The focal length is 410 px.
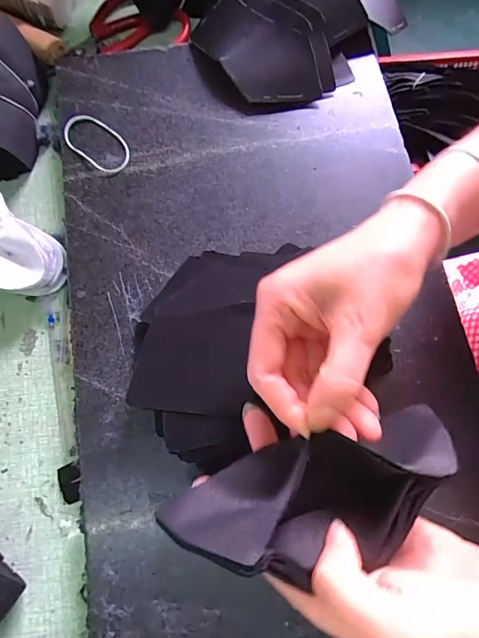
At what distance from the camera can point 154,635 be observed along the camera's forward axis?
0.26 meters

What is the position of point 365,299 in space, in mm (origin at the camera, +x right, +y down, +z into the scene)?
(59, -9, 194)

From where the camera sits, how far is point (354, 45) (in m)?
0.39

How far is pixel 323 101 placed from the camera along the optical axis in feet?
1.22

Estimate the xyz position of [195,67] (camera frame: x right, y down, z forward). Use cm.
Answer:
(-4.1, -23.7, 39.0)

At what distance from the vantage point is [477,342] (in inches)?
13.52

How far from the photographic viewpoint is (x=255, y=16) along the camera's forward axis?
0.37 meters

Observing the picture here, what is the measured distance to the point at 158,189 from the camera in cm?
35.5

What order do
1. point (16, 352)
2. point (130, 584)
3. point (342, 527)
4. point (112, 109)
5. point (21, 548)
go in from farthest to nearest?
point (112, 109) > point (16, 352) > point (21, 548) > point (130, 584) > point (342, 527)

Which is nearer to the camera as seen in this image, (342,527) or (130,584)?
(342,527)

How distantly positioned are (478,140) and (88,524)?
0.34 m

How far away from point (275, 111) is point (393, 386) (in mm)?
259

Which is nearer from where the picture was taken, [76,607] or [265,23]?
[76,607]

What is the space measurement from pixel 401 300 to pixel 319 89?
263mm

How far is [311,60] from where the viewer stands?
1.206ft

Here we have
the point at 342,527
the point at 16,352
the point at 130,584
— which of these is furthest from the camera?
the point at 16,352

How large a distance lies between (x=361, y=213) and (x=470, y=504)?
0.23 metres

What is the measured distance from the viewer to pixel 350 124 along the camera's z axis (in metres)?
0.37

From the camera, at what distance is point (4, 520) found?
309mm

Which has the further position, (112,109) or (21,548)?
(112,109)

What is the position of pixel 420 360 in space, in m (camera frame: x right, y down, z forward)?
(0.135, 0.031, 0.309)

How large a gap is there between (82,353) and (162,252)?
0.332ft
